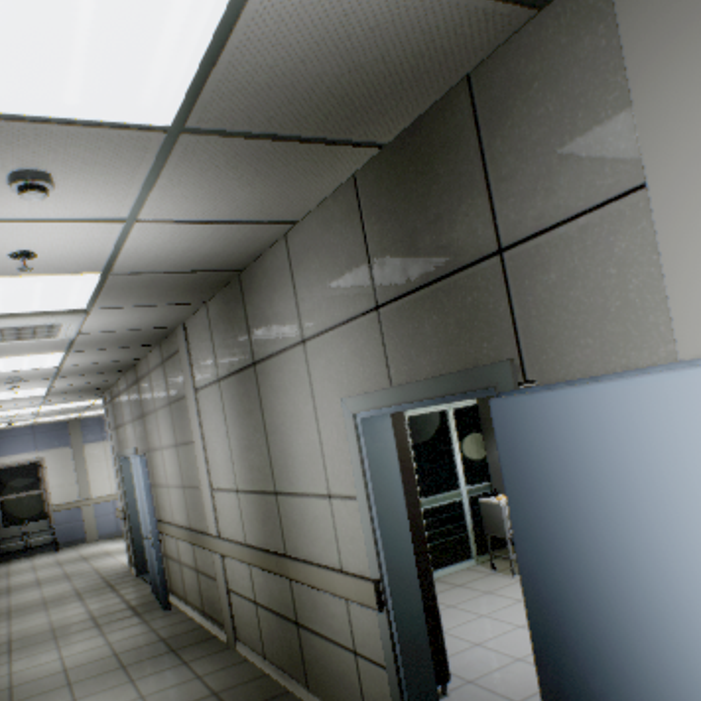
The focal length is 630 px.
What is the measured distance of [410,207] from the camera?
294 cm

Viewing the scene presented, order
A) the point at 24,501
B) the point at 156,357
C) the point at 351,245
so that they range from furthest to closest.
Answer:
1. the point at 24,501
2. the point at 156,357
3. the point at 351,245

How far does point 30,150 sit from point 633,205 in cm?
218

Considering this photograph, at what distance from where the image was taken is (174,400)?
7.07 meters

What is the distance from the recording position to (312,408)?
4.03 meters

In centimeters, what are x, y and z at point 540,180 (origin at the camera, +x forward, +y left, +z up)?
(227, -66, 58)

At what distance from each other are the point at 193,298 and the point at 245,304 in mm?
723

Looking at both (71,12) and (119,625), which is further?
(119,625)

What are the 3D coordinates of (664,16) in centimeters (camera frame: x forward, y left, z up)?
(181, -86, 90)

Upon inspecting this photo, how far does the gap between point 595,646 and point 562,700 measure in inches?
13.3

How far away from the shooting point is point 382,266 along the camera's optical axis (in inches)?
125

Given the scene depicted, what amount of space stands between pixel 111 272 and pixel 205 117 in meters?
2.08

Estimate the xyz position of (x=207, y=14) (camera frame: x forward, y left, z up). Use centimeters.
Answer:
(192, 41, 96)

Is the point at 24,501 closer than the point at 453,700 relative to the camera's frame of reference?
No

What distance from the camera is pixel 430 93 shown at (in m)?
2.61

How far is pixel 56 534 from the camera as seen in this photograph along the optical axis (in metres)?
16.1

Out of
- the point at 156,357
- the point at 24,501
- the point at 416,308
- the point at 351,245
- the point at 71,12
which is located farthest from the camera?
the point at 24,501

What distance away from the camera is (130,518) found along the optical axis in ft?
34.9

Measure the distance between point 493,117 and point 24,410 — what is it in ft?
39.6

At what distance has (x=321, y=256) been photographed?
3724 mm

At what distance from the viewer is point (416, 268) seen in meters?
2.94

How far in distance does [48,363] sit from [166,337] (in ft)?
4.93

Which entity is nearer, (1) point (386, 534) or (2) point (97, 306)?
(1) point (386, 534)
